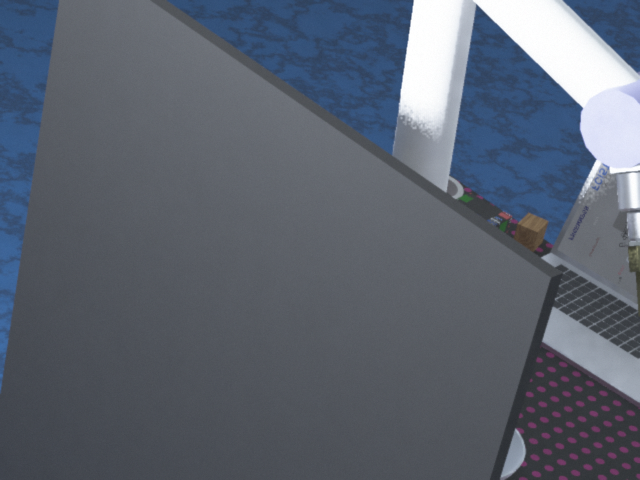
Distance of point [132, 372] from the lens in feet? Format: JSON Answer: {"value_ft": 9.4}
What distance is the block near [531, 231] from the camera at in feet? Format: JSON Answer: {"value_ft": 11.2}
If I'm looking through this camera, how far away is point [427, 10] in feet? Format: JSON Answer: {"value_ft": 9.4}
